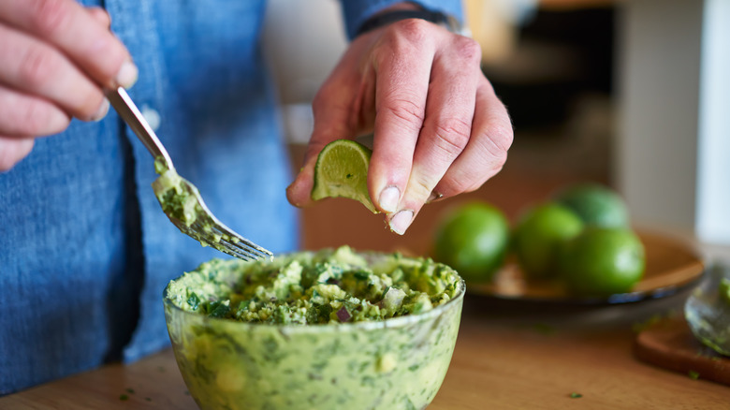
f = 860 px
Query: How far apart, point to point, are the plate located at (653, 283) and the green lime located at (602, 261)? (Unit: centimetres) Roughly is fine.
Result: about 7 centimetres
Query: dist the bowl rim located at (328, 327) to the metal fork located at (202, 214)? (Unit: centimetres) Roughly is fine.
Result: about 11 centimetres
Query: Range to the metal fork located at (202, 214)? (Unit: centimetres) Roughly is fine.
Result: about 45 centimetres
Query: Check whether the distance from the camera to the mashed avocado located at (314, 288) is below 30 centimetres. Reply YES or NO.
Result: NO
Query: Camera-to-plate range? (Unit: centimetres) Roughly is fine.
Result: about 65 centimetres
